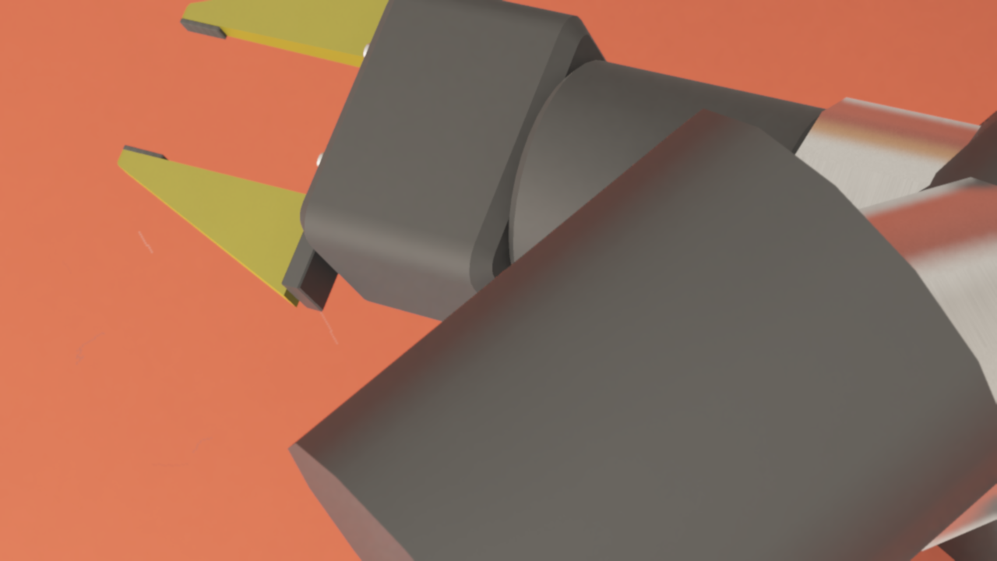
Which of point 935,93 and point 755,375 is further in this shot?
point 935,93

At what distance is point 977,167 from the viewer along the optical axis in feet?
1.914

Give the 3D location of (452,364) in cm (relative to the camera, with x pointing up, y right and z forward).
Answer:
(-1.6, -0.9, 48.1)

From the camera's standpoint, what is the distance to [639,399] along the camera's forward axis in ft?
1.525

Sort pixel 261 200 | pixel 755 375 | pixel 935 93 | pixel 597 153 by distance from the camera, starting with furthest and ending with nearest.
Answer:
1. pixel 935 93
2. pixel 261 200
3. pixel 597 153
4. pixel 755 375

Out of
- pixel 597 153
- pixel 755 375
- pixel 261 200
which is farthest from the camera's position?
pixel 261 200

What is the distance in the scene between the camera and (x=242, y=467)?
33.52 inches

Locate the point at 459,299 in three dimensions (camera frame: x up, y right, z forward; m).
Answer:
(-0.005, -0.010, 0.655)

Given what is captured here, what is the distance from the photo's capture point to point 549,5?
90.3cm

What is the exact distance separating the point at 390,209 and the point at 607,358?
18.6cm

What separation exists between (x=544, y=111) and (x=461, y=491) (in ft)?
0.641

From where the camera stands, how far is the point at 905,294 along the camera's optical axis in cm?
47.3

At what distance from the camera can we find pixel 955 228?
1.789ft

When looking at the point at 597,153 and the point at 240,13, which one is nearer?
the point at 597,153

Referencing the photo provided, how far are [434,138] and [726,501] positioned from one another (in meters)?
0.211

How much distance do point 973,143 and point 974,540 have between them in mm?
98

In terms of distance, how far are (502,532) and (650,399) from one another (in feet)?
0.126

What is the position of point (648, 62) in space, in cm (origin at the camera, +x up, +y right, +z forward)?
(8.0, 5.5, 89.7)

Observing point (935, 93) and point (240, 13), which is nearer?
point (240, 13)

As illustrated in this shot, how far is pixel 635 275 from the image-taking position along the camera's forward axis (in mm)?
478

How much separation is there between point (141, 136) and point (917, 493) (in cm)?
46.5

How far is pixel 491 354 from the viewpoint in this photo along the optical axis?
0.477 meters

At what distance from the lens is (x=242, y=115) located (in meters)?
0.890
